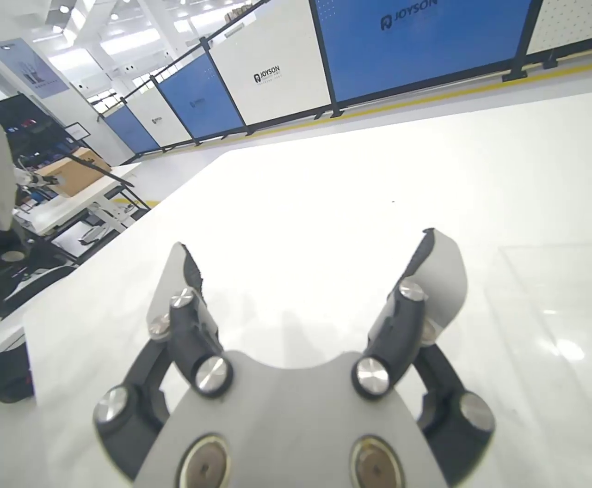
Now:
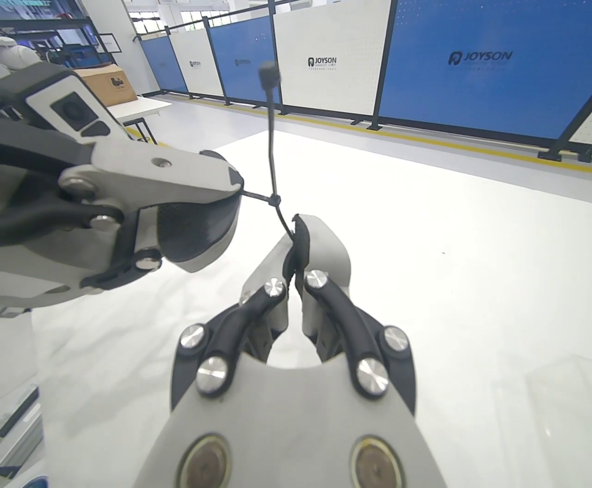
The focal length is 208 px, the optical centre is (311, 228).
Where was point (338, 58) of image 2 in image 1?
[280, 65]
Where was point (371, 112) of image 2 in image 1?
[329, 101]
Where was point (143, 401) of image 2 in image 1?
hidden
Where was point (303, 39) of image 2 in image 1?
[243, 60]
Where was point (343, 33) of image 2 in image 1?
[276, 40]
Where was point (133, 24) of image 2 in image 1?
[93, 107]
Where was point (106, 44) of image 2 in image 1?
[73, 134]
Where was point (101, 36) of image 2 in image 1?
[68, 128]
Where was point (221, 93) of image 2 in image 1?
[189, 137]
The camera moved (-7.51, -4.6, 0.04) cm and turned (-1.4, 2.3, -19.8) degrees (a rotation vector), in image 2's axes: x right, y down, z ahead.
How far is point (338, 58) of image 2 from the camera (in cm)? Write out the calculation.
In image 1: (280, 65)
Lens distortion: small
With the camera's turn undone = (280, 65) rotated by (1.4, -2.3, 19.8) degrees = (330, 54)
Parallax in x = 330 - 338 = -8 px, too small to triangulate
Depth by eye ≈ 217.3 cm
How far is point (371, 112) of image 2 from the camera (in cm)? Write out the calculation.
In image 1: (329, 101)
Lens distortion: small
With the camera's turn undone = (329, 101) rotated by (1.4, -2.3, 19.8) degrees = (364, 107)
Parallax in x = 364 - 371 = -7 px, too small to triangulate
Depth by eye ≈ 231.6 cm
